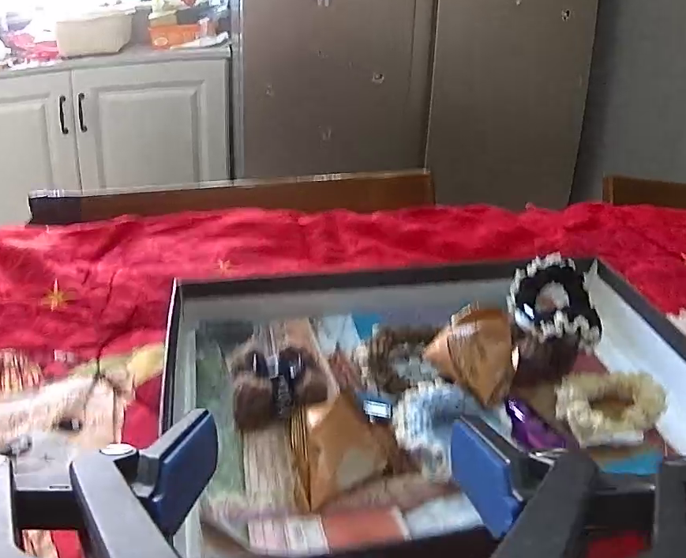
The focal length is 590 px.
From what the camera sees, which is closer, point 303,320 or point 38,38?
point 303,320

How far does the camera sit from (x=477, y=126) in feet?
4.669

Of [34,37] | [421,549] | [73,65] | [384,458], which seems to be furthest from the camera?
[34,37]

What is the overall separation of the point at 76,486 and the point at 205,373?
259 millimetres

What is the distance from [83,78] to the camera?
1.480m

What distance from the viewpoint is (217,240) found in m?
0.501

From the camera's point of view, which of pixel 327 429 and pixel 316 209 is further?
pixel 316 209

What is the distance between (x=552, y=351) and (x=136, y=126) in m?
1.520

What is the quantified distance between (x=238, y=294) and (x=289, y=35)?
101.1cm

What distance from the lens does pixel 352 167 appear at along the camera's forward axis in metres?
1.409

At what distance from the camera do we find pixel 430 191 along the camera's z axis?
653mm

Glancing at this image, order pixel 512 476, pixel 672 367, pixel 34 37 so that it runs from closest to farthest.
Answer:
pixel 512 476
pixel 672 367
pixel 34 37

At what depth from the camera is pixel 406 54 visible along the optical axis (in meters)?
1.304

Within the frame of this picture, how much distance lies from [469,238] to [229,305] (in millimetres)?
250

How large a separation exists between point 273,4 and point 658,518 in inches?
51.16

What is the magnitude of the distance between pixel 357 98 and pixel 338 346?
1.066 m

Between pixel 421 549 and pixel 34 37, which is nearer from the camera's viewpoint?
pixel 421 549

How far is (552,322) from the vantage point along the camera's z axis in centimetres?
33.2

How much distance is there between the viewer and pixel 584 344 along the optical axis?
33.3 centimetres

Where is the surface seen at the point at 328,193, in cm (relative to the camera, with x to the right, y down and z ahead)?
(-1.7, -9.7, 66.3)

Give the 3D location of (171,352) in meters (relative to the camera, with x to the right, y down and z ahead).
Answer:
(-0.096, 0.041, 0.320)

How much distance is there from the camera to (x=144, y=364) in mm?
356

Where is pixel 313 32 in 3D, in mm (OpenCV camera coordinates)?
(-65, -550, 1236)
